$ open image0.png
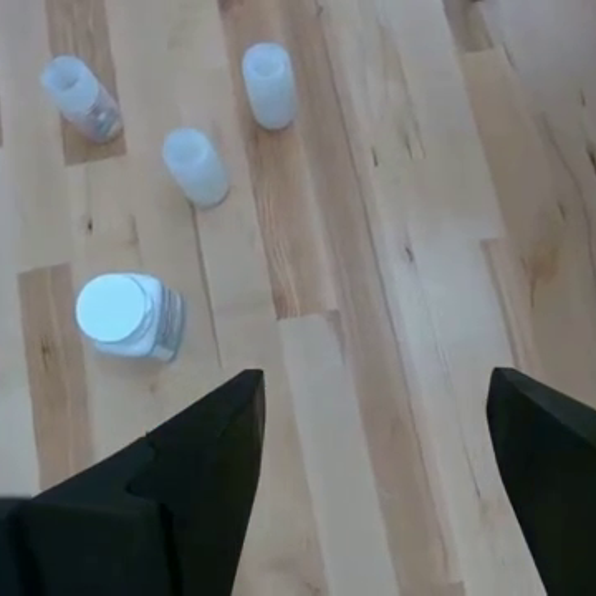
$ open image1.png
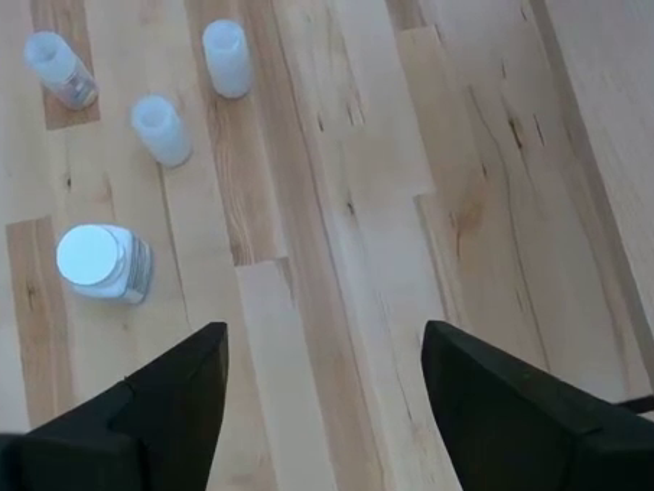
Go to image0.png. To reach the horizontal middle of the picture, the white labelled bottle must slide right.
